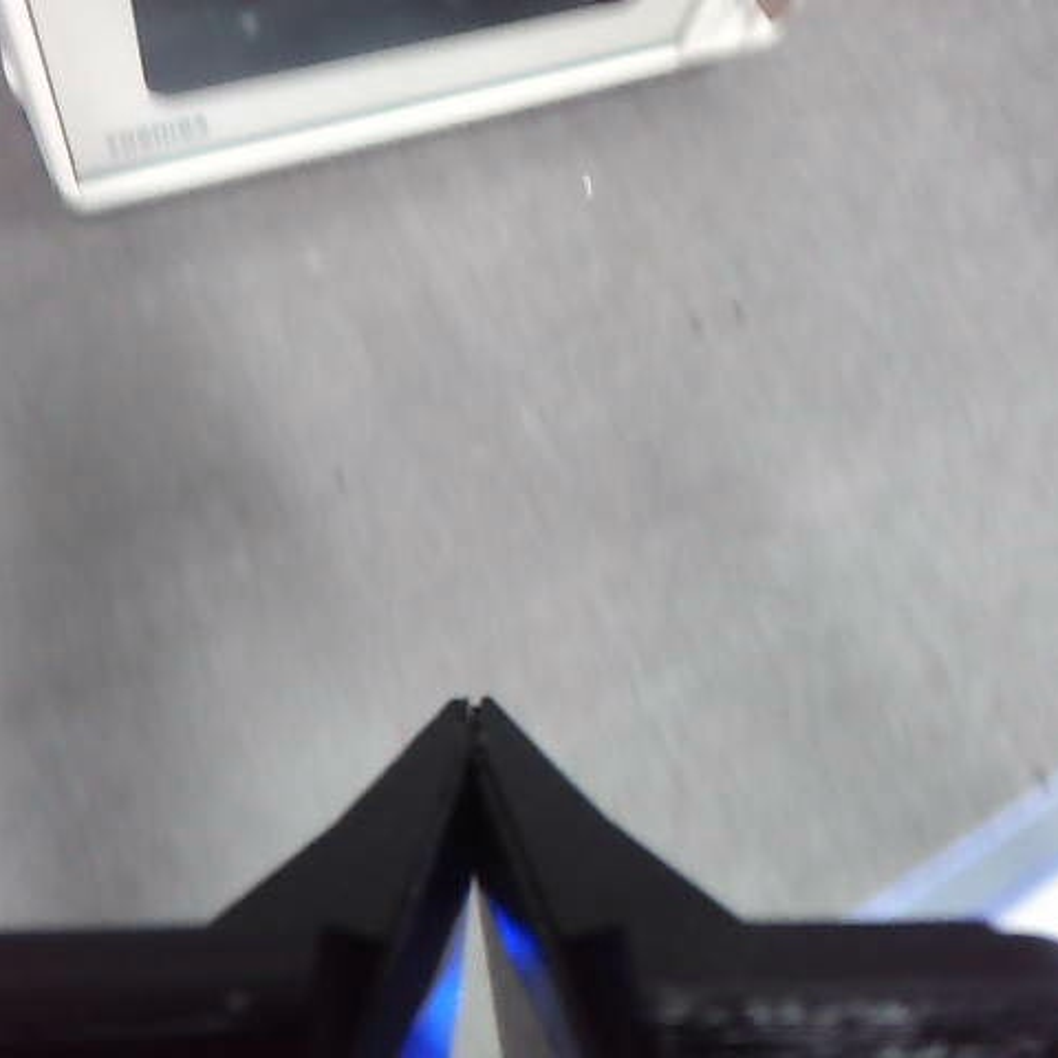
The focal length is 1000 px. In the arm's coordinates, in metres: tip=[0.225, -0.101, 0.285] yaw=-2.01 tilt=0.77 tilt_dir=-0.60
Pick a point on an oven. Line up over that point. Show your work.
Oven: pixel (369, 76)
Going straight down, the gripper lands at: (365, 895)
Gap right in the image ≈ -0.014 m
Gap up in the image ≈ 0.321 m
Image right, in the arm's axes = (cos(yaw), sin(yaw)) = (cos(-2.01), sin(-2.01)) = (-0.425, -0.905)
Image up, in the arm's axes = (-sin(yaw), cos(yaw)) = (0.905, -0.425)
Move = gap right * image right + gap up * image up = -0.014 * (-0.425, -0.905) + 0.321 * (0.905, -0.425) = (0.296, -0.124) m
New position = tip + move = (0.225, -0.101) + (0.296, -0.124) = (0.521, -0.225) m
Length of the move = sqrt(0.296^2 + (-0.124)^2) = 0.321 m
Lined up to begin with (within 0.02 m)? 0.321 >= 0.02, so no
